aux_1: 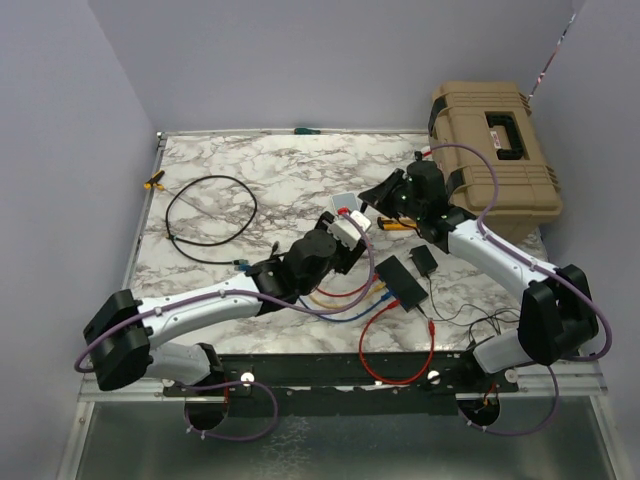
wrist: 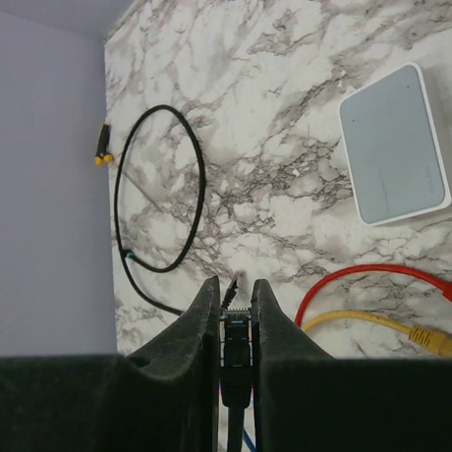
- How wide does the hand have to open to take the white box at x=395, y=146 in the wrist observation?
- 7.1 cm.
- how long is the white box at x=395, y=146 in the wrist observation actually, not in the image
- 10.1 cm.
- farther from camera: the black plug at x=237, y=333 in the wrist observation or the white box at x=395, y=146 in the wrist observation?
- The white box.
